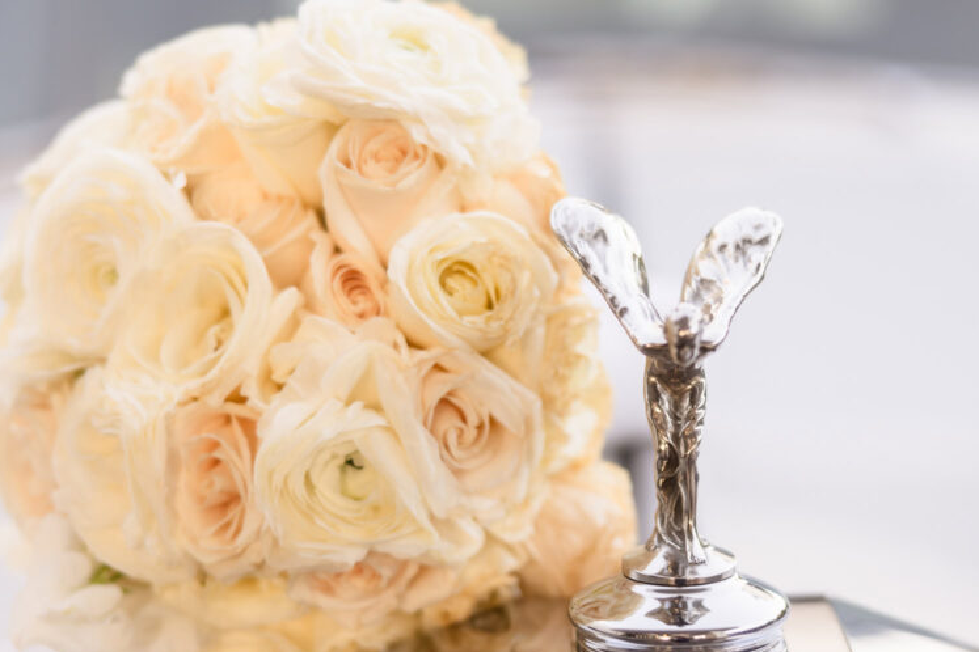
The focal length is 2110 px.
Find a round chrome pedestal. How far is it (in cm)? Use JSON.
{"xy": [680, 648], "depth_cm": 56.9}
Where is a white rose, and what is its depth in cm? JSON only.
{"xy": [350, 462], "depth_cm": 59.0}
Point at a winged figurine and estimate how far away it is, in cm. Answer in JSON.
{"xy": [672, 348], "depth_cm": 55.5}
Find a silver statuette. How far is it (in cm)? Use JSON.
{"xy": [676, 568], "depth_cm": 58.4}
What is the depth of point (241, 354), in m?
0.59
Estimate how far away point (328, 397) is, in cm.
57.5
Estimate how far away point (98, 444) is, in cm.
61.5
